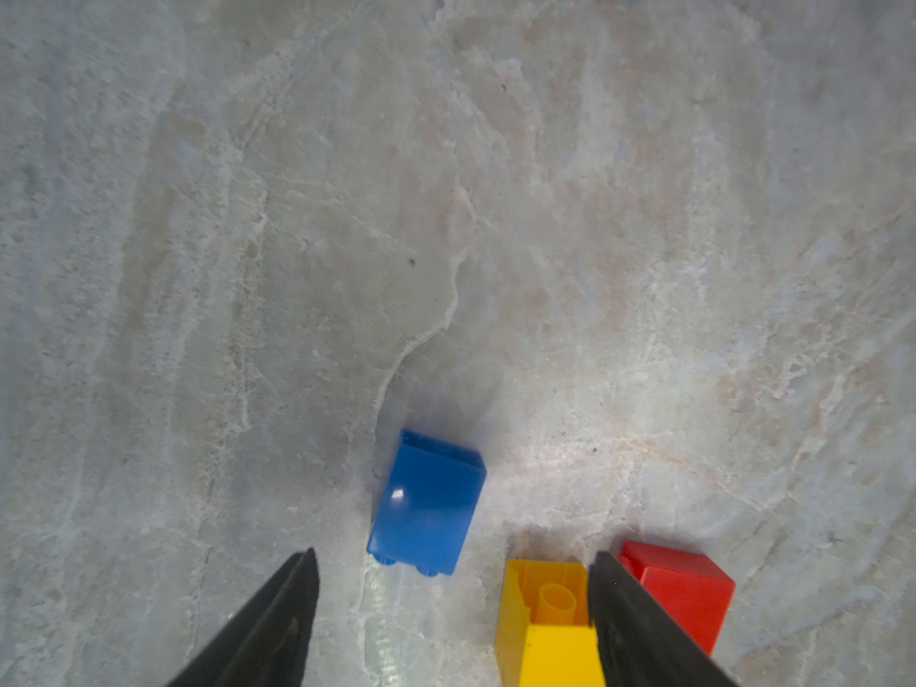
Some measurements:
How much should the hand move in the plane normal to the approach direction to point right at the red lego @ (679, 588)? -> Move 8.6 cm right and 5.1 cm down.
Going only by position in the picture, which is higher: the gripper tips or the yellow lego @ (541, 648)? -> The gripper tips are higher in the picture.
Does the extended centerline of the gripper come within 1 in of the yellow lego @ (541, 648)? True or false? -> false
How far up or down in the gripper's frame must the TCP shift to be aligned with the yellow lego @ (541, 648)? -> Move 4.8 cm down.
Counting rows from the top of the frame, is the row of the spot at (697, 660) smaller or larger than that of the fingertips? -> The row number is larger for the spot at (697, 660).
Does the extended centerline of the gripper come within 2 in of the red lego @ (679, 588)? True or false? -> false
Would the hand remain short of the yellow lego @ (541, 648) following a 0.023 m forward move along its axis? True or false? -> false
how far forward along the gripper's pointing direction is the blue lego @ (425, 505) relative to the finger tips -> 3.4 cm in the pointing direction.
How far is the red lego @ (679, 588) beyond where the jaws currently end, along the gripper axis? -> Looks like 2.9 cm.
